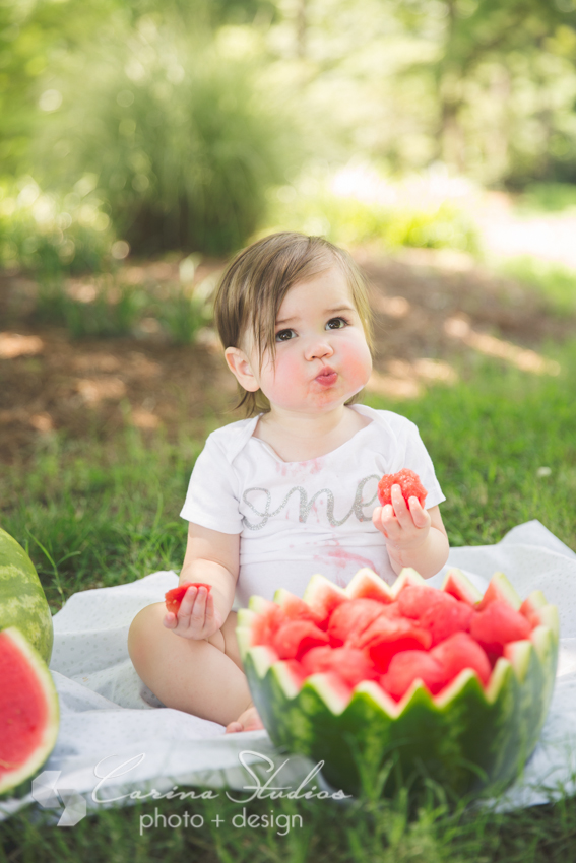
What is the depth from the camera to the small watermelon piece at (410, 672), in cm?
145.0
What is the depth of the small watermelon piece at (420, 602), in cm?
149.6
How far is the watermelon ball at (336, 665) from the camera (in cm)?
146.6
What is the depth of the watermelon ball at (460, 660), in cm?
145.3
